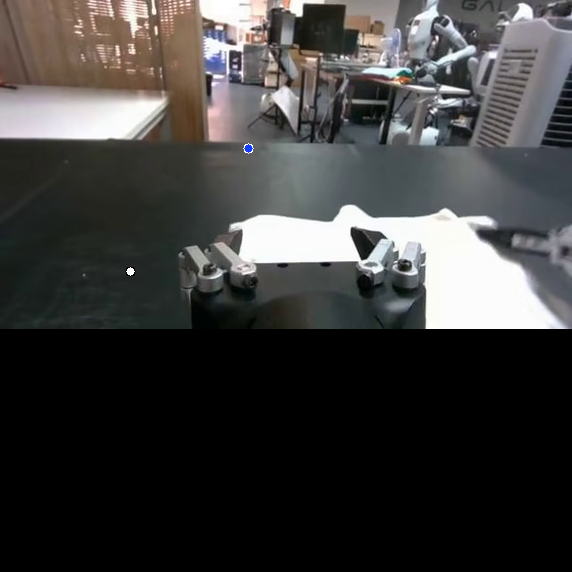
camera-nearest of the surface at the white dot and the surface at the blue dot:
the surface at the white dot
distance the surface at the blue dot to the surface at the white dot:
35.8 cm
